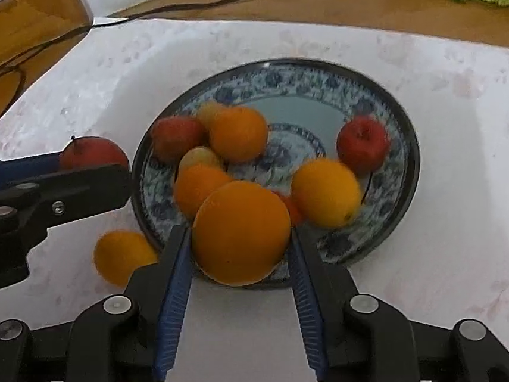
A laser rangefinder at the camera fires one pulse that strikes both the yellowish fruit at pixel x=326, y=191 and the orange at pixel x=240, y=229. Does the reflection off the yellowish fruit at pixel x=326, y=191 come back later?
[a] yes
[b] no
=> [a] yes
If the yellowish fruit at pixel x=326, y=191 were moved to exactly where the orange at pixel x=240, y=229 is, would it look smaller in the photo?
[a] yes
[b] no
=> [b] no
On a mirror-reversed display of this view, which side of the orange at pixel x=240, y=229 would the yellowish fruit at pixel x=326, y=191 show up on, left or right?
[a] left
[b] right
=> [a] left
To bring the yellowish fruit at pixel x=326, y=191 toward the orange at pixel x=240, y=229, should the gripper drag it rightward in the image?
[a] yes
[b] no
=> [b] no
